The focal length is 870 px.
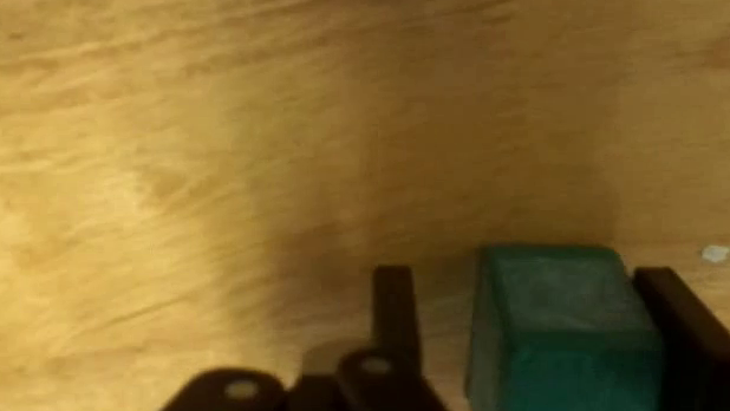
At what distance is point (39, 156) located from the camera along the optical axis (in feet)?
0.540

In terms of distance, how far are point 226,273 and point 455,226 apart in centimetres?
4.7

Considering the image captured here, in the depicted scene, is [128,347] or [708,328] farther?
[128,347]

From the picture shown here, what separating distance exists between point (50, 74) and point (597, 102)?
10.0 centimetres

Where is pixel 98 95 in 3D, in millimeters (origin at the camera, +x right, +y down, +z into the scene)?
(-48, -20, 160)

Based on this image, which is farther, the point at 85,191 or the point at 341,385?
the point at 85,191

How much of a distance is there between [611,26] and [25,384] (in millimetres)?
140

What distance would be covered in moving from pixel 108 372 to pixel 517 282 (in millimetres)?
90

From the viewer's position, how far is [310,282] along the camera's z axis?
0.177m

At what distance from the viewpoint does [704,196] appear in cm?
16.9

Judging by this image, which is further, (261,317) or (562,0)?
(261,317)

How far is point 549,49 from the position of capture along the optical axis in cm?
15.7

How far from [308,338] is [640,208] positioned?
0.073 metres

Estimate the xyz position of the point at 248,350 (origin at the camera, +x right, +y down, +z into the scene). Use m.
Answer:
(-0.025, 0.031, 0.183)

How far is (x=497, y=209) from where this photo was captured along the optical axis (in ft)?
0.559

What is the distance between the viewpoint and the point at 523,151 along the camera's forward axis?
16.5 centimetres

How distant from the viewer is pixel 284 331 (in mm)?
181

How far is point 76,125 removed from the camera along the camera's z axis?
6.39 inches

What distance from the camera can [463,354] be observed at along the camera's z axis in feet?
0.604

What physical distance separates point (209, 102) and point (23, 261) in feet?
0.169

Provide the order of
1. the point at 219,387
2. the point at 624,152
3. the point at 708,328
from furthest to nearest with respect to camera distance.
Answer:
the point at 624,152, the point at 708,328, the point at 219,387

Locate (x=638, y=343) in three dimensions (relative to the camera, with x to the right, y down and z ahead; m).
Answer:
(0.046, 0.023, 0.144)

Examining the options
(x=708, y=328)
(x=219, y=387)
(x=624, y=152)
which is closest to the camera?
(x=219, y=387)
